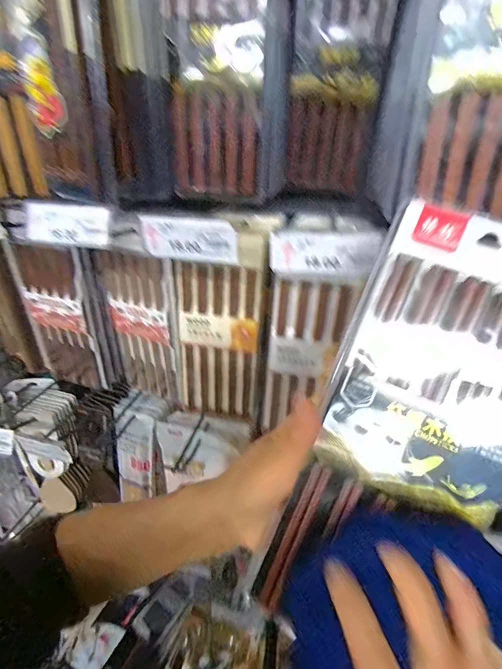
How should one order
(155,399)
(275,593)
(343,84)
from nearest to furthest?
(275,593), (343,84), (155,399)

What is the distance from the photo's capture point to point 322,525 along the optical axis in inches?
8.78

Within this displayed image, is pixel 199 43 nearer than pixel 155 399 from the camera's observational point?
Yes

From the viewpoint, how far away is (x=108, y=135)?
0.34m

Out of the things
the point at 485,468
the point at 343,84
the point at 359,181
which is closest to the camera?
the point at 485,468

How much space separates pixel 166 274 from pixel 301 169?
0.801 feet

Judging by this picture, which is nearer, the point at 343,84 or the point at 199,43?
the point at 199,43

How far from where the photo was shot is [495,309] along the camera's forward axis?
20.9 centimetres

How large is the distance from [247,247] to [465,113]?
0.792ft

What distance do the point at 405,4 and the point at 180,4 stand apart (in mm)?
256

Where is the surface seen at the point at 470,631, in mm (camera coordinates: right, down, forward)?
(112, 151, 175)

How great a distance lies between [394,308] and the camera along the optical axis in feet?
0.73

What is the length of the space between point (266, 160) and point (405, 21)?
219 mm

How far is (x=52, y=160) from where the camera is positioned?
0.39 m

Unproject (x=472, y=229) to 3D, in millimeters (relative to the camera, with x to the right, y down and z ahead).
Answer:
(144, -68, 224)

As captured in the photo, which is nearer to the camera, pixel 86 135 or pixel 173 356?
pixel 86 135

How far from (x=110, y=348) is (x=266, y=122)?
0.43 meters

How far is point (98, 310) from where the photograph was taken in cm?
56.9

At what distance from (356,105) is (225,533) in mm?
513

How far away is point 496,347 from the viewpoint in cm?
20.9

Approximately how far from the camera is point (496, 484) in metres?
0.20

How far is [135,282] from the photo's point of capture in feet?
1.65

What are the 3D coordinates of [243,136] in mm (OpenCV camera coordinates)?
(-9, -232, 403)
